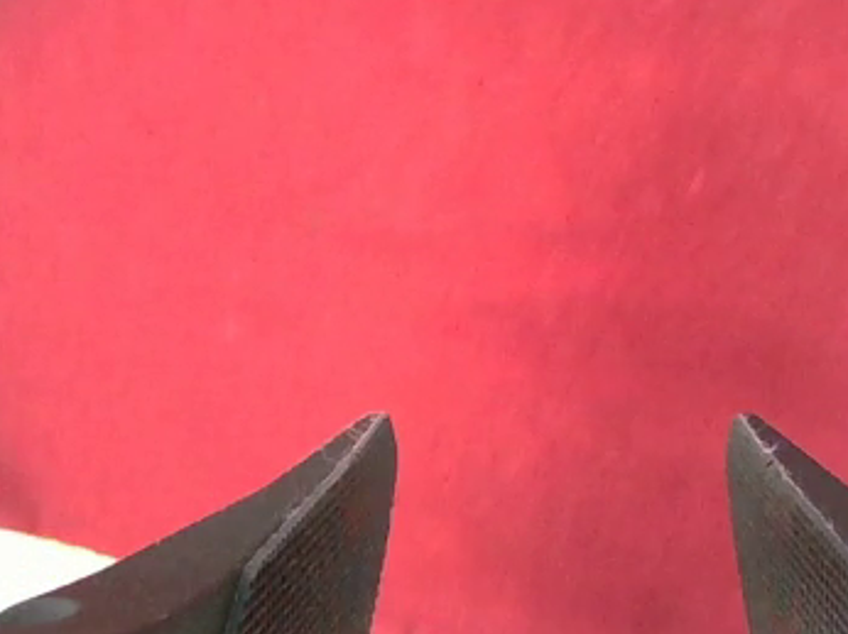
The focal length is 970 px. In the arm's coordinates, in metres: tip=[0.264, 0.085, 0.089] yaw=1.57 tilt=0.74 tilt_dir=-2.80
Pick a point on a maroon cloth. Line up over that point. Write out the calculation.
Maroon cloth: pixel (562, 91)
Spot straight below the gripper: (662, 336)
Offset right in the image ≈ -0.024 m
Offset up in the image ≈ 0.055 m
Image right, in the arm's axes = (cos(yaw), sin(yaw)) = (cos(1.57), sin(1.57)) = (0.001, 1.000)
Image up, in the arm's axes = (-sin(yaw), cos(yaw)) = (-1.000, 0.001)
Move = offset right × image right + offset up × image up = -0.024 × (0.001, 1.000) + 0.055 × (-1.000, 0.001) = (-0.055, -0.024) m
New position = tip + move = (0.264, 0.085) + (-0.055, -0.024) = (0.209, 0.061) m
Length of the move = √((-0.055)² + (-0.024)²) = 0.060 m
Lined up to begin with (within 0.02 m)? 0.060 ≥ 0.02, so no
